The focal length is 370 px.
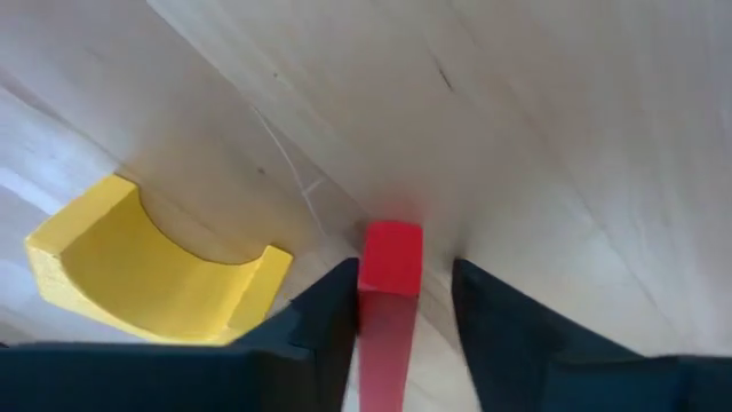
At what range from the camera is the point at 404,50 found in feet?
0.25

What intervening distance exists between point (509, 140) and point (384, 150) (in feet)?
0.09

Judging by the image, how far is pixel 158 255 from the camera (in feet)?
0.38

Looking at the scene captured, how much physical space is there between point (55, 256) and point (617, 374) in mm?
112

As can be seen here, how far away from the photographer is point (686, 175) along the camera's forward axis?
0.08 metres

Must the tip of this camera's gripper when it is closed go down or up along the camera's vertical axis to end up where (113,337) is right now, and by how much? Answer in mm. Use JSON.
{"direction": "down", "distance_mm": 46}

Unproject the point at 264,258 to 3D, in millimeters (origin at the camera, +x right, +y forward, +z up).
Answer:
(-31, 111, -15)

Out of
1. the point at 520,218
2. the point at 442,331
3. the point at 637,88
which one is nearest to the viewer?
the point at 637,88

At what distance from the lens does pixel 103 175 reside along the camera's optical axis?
117mm

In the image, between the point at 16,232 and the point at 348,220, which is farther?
the point at 16,232

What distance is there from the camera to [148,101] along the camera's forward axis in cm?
9.6

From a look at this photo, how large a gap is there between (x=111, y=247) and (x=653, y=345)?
161 millimetres

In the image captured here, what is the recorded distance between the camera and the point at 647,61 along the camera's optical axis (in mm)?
68

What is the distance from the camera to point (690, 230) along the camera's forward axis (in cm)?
8.7

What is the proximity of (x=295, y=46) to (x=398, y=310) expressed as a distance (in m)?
0.06

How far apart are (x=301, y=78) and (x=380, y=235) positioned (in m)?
0.04

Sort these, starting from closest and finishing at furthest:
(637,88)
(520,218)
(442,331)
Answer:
(637,88) → (520,218) → (442,331)

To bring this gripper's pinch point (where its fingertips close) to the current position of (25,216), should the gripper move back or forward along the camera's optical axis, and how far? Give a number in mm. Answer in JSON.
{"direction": "forward", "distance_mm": 29}

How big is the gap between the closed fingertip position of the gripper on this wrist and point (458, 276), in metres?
0.02

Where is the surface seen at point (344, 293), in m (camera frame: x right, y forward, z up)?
(-0.005, 0.080, -0.018)

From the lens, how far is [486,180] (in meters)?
0.09

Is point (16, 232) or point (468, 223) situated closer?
point (468, 223)

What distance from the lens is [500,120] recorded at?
0.264 ft

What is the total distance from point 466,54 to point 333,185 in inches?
1.84

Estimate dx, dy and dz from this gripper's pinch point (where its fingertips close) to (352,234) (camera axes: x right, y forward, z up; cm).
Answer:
(-1.5, 0.0, 1.2)

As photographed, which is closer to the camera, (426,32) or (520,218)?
(426,32)

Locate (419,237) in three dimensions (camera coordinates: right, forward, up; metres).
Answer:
(0.013, 0.096, -0.007)
